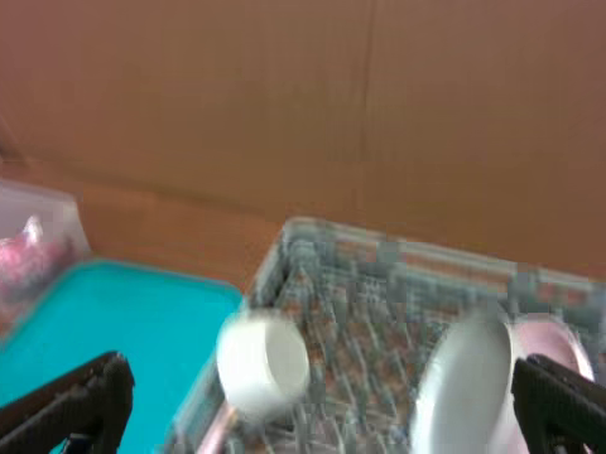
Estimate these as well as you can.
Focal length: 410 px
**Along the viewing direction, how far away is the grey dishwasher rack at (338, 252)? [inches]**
It's roughly 24.5 in from the lens.

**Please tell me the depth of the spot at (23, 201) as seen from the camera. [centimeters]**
It's 70.5 cm away.

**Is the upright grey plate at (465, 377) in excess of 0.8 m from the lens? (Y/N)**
N

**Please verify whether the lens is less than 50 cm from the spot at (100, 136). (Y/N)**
N

